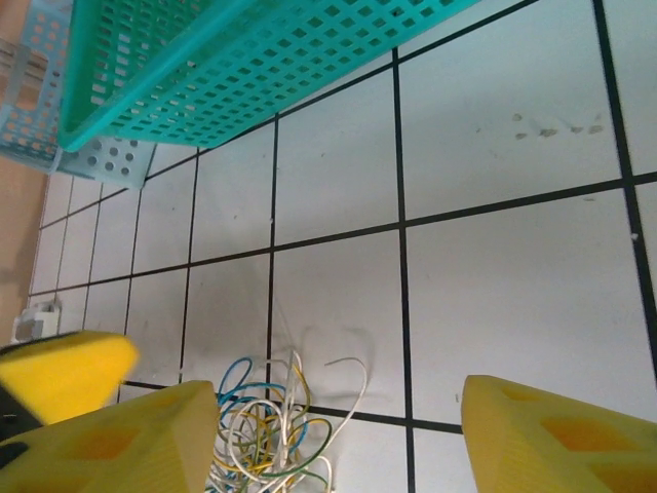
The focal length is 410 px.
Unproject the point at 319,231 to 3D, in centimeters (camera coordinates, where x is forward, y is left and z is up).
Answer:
(25.4, 0.5, 1.2)

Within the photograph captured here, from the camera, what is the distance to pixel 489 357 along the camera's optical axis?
0.179 m

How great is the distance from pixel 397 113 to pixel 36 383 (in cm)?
23.2

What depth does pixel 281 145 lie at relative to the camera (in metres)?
0.291

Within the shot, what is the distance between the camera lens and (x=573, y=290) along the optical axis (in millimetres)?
163

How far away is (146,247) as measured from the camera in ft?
1.281

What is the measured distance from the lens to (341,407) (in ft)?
0.728

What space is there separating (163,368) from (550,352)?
0.291 meters

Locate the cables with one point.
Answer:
[269,423]

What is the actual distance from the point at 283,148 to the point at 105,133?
0.395 ft

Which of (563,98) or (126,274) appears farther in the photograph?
(126,274)

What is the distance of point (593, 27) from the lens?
175 mm

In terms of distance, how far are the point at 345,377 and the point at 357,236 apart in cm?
7.9

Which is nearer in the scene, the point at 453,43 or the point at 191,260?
the point at 453,43

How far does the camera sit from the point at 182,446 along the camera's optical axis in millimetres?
75

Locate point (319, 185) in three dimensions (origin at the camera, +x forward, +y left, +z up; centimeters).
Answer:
(26.1, 0.5, 4.2)

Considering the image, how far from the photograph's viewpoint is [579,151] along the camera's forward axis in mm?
170

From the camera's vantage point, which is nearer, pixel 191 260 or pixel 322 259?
pixel 322 259
